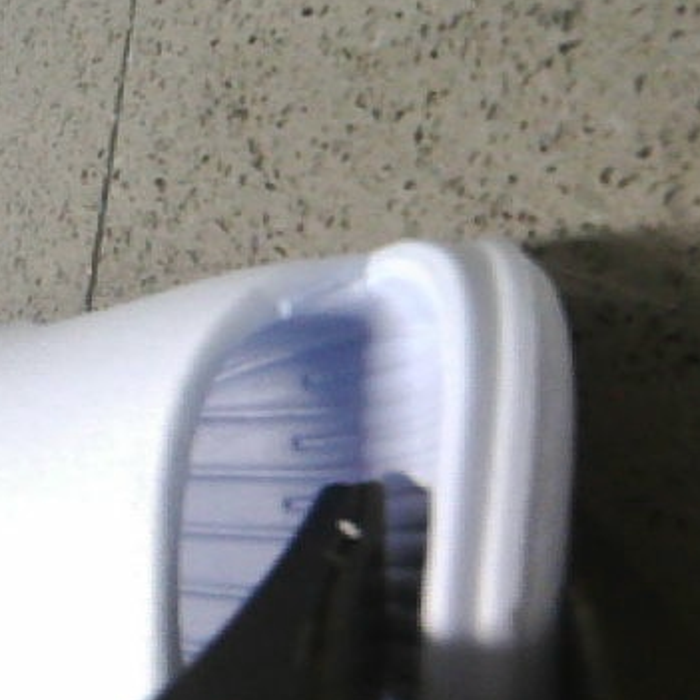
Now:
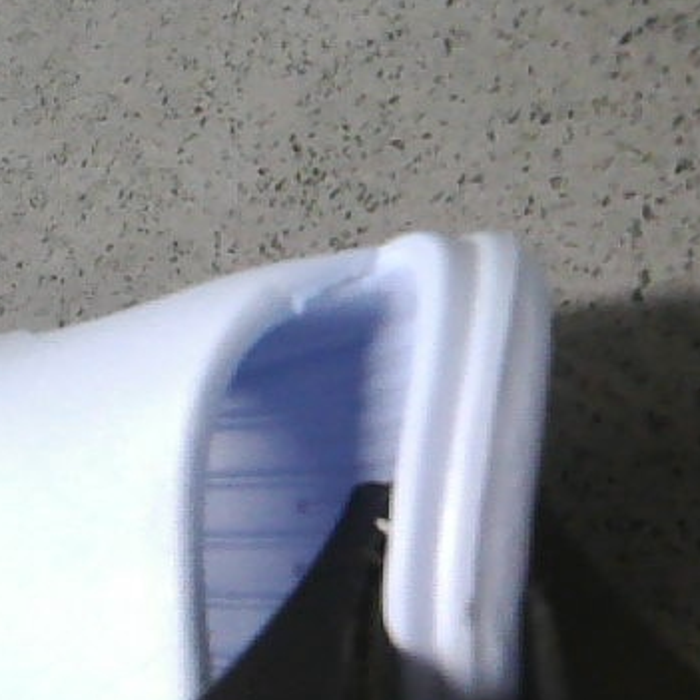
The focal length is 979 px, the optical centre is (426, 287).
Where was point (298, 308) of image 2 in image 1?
moved
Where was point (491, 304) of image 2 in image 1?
moved
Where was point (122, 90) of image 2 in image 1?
out of view
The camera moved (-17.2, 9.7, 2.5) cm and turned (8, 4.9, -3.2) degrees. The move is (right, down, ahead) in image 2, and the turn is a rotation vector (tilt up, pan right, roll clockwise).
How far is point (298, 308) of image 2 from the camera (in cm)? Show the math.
Same point in image 1: it moved, so can't triangulate
Depth by eye ≈ 11.8 cm
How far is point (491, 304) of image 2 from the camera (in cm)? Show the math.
Same point in image 1: it moved, so can't triangulate
Depth by eye ≈ 10.2 cm
